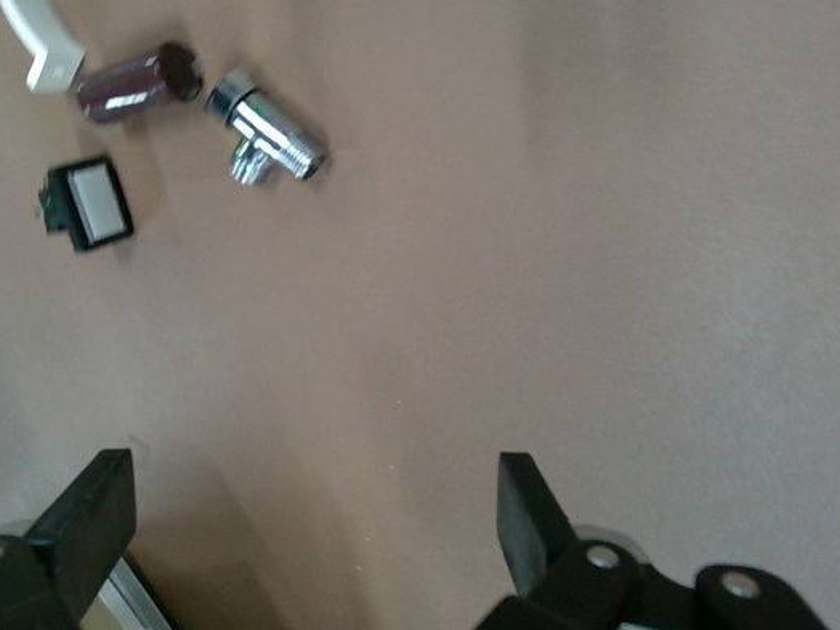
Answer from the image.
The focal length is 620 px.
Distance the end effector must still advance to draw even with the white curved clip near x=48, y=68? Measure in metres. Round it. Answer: 0.18 metres.
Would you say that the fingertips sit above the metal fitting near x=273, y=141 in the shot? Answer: No.
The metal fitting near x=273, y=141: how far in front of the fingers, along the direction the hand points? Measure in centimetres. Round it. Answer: 12 centimetres.
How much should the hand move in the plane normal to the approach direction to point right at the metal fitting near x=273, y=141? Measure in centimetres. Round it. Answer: Left by 3 centimetres, up by 10 centimetres.
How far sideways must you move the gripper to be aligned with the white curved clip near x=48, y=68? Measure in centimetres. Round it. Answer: Left by 15 centimetres.
